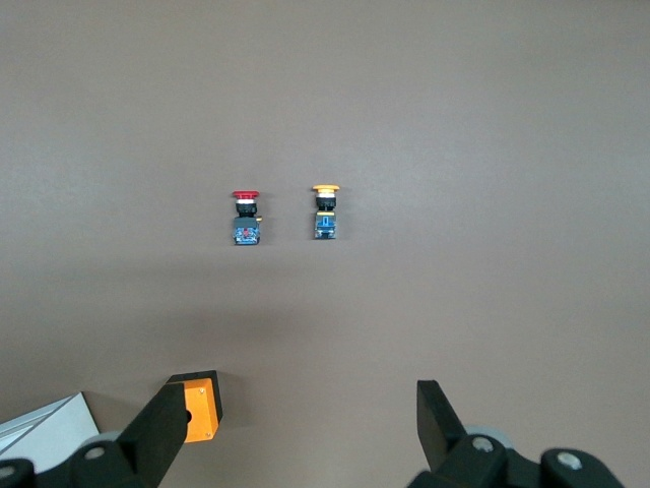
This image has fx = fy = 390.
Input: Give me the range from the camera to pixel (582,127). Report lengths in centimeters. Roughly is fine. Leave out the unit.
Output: 59
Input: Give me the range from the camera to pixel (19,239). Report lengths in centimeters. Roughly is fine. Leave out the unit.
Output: 58
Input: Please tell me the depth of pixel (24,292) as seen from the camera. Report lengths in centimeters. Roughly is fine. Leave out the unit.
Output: 59
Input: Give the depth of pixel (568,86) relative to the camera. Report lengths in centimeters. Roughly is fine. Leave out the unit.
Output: 58
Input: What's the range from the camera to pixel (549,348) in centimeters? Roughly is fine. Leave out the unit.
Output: 62
